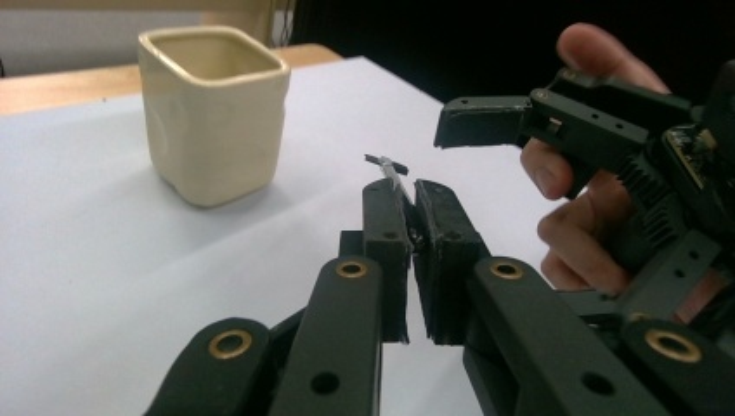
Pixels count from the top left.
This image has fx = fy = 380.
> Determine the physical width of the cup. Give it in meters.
0.097 meters.
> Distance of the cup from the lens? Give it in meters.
0.229 meters.
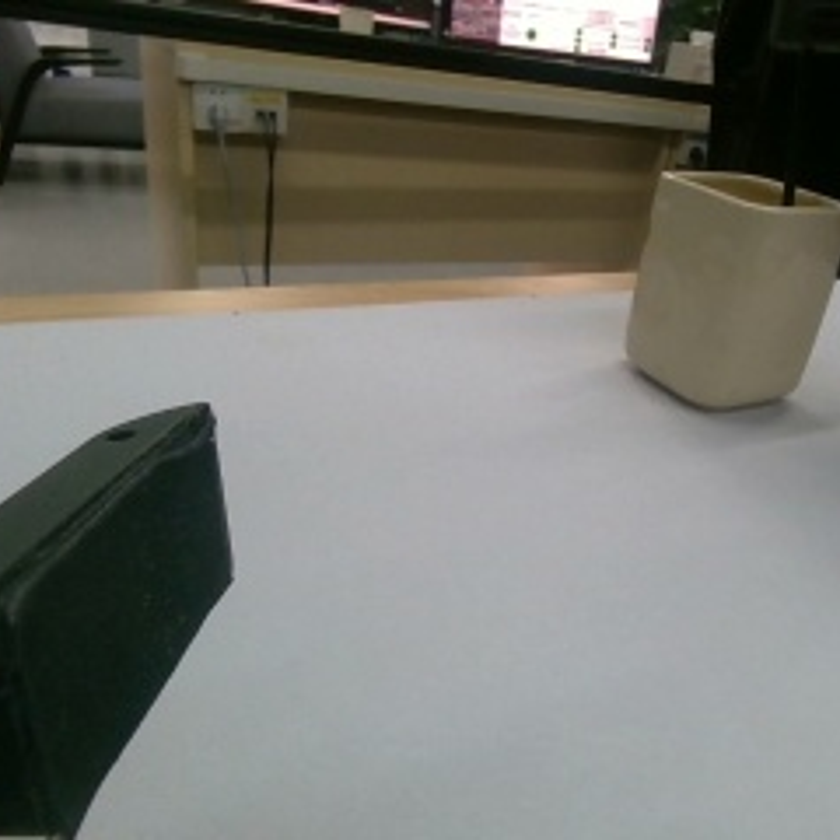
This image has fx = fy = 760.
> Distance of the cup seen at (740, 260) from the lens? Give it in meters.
0.355 meters.
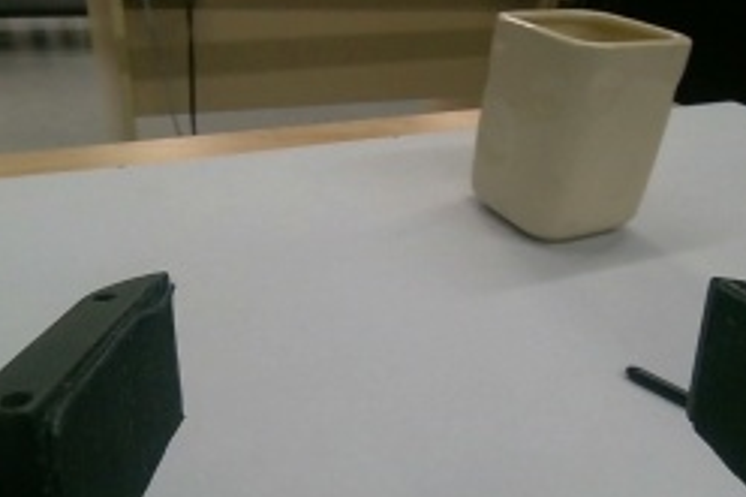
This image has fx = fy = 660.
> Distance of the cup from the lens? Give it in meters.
0.306 meters.
